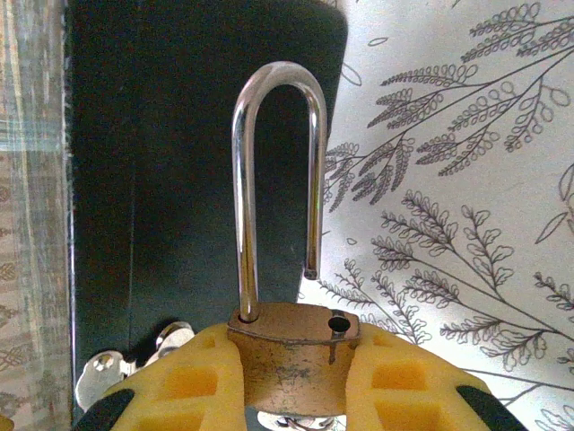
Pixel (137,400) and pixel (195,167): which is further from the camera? pixel (195,167)
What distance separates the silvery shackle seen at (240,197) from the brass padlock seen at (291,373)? 4.5 cm
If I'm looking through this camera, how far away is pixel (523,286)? 8.8 cm
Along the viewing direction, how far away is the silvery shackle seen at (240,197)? 8.5 cm
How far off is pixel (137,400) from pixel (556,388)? 9.5 cm
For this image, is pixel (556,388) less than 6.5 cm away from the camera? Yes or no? no
